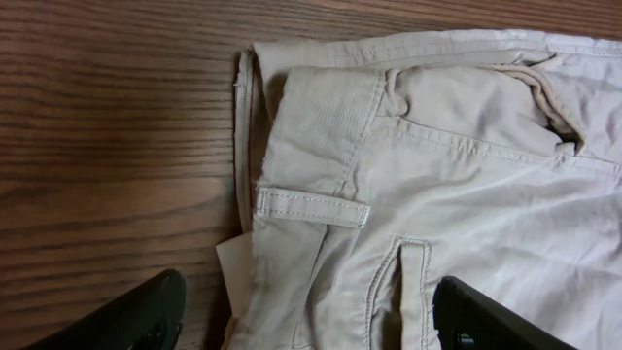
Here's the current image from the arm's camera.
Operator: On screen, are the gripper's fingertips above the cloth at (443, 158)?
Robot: no
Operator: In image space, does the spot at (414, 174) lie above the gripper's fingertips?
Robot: yes
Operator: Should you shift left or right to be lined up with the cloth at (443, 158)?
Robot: right
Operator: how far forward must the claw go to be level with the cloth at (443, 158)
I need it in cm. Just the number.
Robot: 10.7
